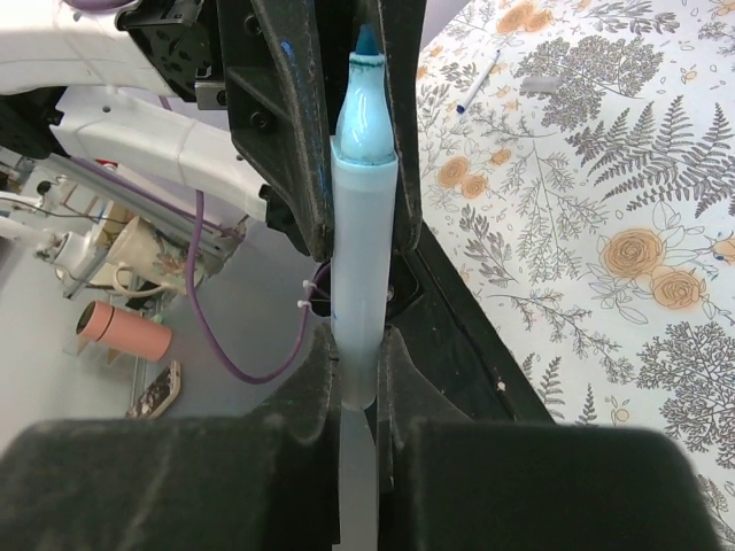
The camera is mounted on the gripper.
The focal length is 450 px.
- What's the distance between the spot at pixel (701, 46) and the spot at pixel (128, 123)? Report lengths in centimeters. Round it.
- Somewhere around 48 centimeters.
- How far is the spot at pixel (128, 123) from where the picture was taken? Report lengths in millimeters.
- The depth is 390 millimeters.
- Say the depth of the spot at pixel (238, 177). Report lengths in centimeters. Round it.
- Roughly 41 centimeters.
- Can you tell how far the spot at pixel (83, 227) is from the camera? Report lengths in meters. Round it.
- Approximately 1.25 meters.
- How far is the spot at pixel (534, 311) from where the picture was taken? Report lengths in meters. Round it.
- About 0.35 meters from the camera.
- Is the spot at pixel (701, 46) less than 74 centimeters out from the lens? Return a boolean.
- True
